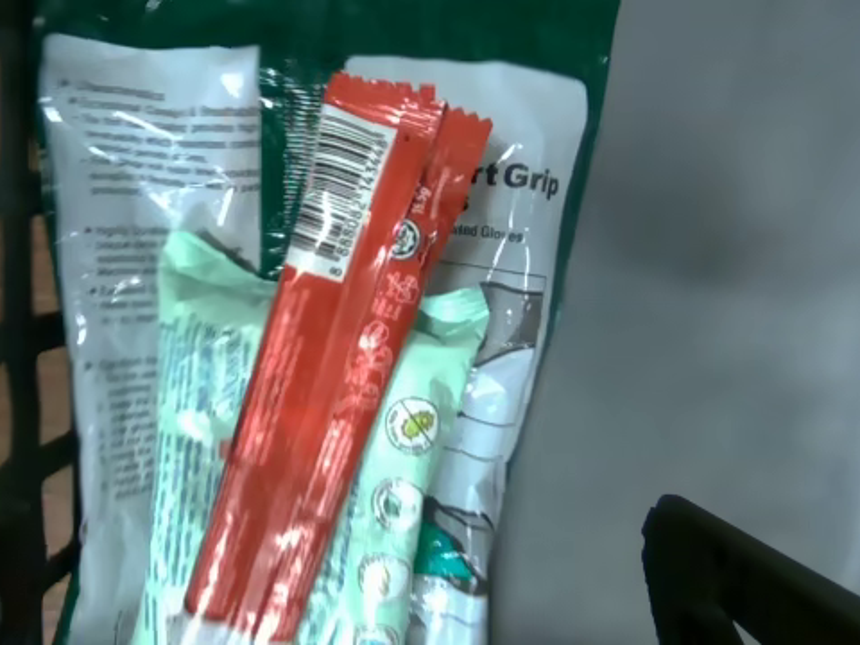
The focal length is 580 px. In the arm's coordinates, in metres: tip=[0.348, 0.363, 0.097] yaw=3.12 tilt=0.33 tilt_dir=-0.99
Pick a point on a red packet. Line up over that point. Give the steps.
Red packet: at (330, 341)
Spot straight below the gripper: (372, 452)
Gap right in the image ≈ -0.009 m
Gap up in the image ≈ 0.025 m
Image right, in the arm's axes = (cos(yaw), sin(yaw)) = (cos(3.12), sin(3.12)) = (-1.000, 0.022)
Image up, in the arm's axes = (-sin(yaw), cos(yaw)) = (-0.022, -1.000)
Move = gap right × image right + gap up × image up = -0.009 × (-1.000, 0.022) + 0.025 × (-0.022, -1.000) = (0.008, -0.025) m
Target = tip + move = (0.348, 0.363) + (0.008, -0.025) = (0.356, 0.338) m
Length of the move = √(0.008² + (-0.025)²) = 0.026 m
Lined up to begin with (within 0.02 m)? 0.026 ≥ 0.02, so no
